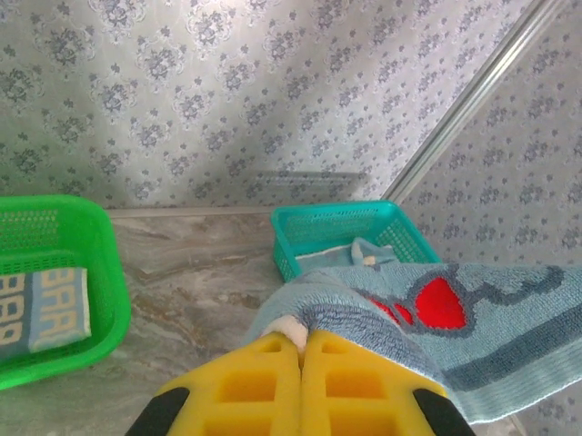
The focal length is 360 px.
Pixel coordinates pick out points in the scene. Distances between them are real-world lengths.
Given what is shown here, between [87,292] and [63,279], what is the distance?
4.0 centimetres

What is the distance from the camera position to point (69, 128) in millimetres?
533

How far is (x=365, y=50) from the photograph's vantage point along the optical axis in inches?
24.58

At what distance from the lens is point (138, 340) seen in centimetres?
53.1

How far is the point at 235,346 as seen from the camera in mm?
582

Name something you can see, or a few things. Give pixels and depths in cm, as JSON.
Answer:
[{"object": "teal basket", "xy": [300, 227], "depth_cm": 73.7}, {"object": "towel", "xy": [473, 318], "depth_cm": 17.5}, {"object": "green basket", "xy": [100, 263], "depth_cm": 52.3}]

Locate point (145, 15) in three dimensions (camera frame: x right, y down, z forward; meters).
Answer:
(-0.195, -0.262, 0.457)

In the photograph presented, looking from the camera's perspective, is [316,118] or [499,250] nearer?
[316,118]

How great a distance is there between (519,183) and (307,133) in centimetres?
45.5

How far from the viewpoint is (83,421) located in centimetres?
44.1

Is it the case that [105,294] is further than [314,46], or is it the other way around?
[314,46]

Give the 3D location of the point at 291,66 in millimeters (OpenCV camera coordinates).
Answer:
(-7, -255, 596)

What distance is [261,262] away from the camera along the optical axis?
2.358 feet

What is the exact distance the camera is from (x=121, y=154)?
601 mm

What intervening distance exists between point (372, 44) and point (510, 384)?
23.65 inches

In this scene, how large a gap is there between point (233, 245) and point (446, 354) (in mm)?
581

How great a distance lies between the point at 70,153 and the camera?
56.3 cm

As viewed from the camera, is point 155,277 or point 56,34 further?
point 155,277
